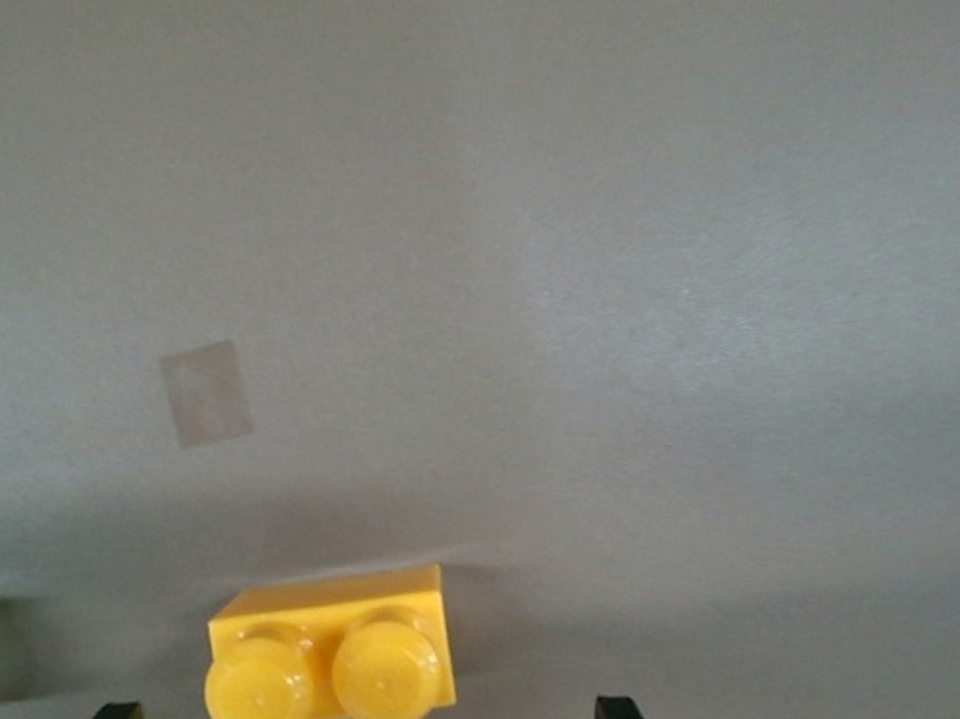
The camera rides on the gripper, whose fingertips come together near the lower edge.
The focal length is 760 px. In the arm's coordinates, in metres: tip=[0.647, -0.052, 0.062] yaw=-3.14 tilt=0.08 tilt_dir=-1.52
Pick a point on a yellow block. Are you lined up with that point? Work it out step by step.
Yellow block: pixel (336, 659)
Spot straight below the gripper: (379, 685)
Offset right in the picture ≈ -0.010 m
Offset up in the picture ≈ 0.005 m
Picture right, in the arm's axes = (cos(yaw), sin(yaw)) = (cos(-3.14), sin(-3.14)) = (-1.000, -0.002)
Picture up, in the arm's axes = (-sin(yaw), cos(yaw)) = (0.002, -1.000)
Move = offset right × picture right + offset up × picture up = -0.010 × (-1.000, -0.002) + 0.005 × (0.002, -1.000) = (0.010, -0.005) m
New position = tip + move = (0.647, -0.052) + (0.010, -0.005) = (0.657, -0.057) m
Length of the move = √(0.010² + (-0.005)²) = 0.011 m
Lined up (within 0.02 m)? 0.011 < 0.02, so yes
